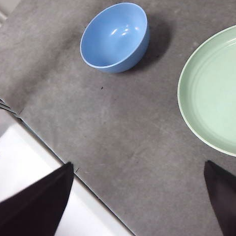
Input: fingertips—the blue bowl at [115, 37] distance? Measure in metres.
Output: roughly 0.389 m
